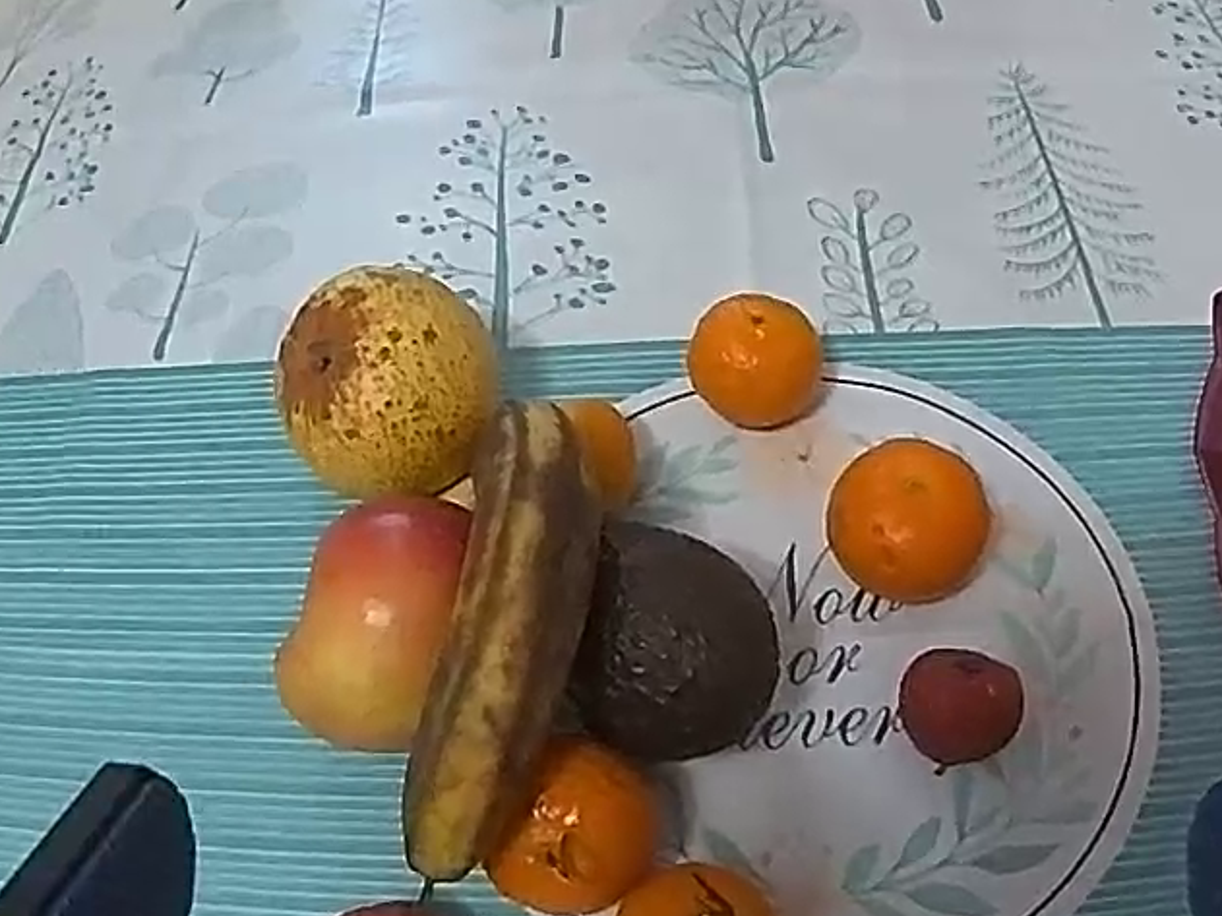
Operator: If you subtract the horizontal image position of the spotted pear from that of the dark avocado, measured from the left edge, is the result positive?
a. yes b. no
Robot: a. yes
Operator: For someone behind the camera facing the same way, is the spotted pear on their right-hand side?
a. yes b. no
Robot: b. no
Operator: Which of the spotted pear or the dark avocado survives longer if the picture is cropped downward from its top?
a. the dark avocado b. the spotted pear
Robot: a. the dark avocado
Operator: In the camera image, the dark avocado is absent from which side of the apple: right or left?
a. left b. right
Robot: a. left
